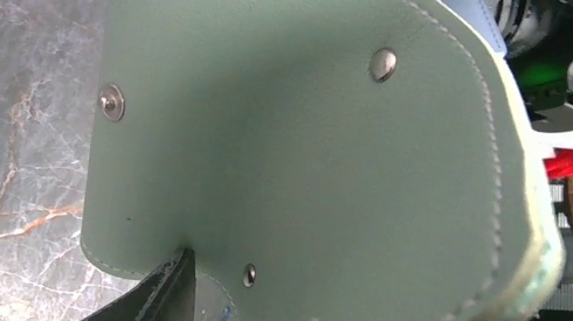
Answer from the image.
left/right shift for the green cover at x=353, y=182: Right 18 mm
